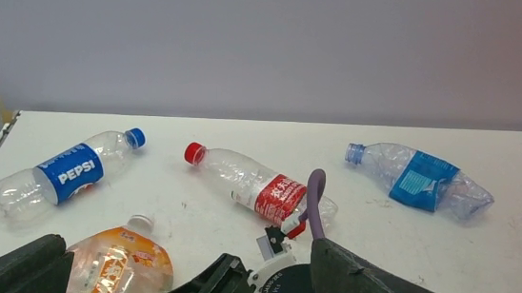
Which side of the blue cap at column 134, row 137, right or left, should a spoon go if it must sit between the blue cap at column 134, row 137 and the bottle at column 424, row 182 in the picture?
Right.
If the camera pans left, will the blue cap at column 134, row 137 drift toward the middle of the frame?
Yes.
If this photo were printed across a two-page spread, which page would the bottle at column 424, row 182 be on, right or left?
Right.
